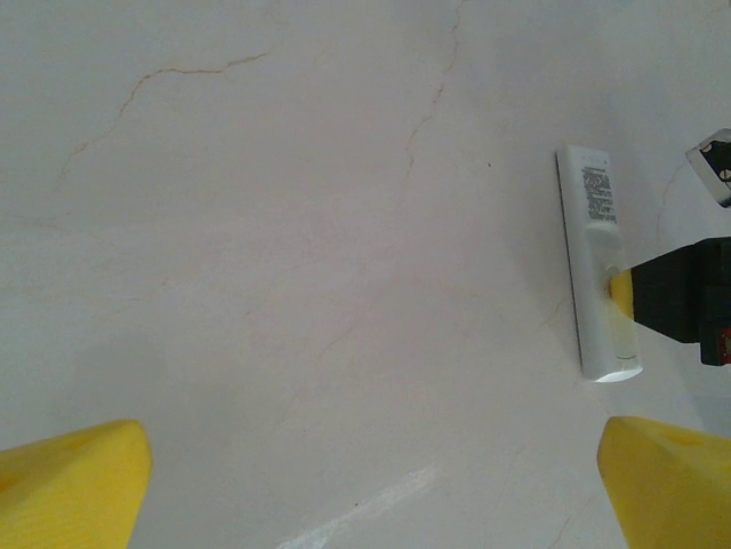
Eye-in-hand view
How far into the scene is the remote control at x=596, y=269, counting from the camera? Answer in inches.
12.9
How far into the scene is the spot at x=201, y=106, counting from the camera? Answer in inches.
9.1
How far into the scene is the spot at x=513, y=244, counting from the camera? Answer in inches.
12.5
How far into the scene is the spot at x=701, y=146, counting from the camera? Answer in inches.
9.8
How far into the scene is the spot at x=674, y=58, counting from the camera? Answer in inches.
18.3
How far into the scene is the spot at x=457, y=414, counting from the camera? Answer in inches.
10.8
